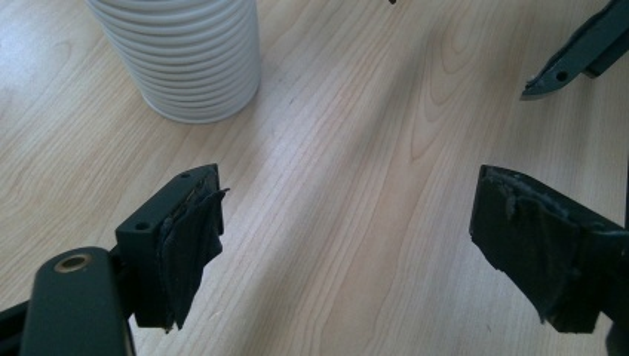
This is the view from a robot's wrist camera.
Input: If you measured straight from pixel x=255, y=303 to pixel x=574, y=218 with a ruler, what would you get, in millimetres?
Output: 125
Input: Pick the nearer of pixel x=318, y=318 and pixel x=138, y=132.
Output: pixel x=318, y=318
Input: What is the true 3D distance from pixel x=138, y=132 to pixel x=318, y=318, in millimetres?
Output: 136
